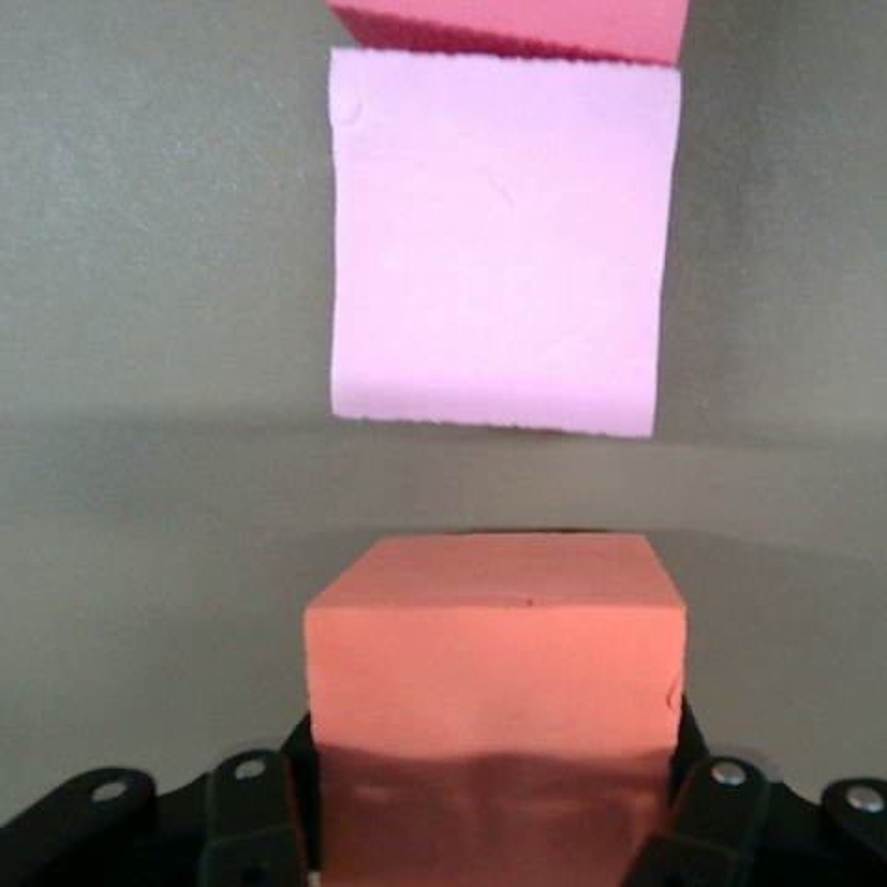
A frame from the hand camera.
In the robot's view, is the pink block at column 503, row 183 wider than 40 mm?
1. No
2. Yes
2.
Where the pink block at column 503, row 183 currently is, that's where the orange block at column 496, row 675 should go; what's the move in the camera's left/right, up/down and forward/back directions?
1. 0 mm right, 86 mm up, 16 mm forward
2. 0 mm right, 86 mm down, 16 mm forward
1.
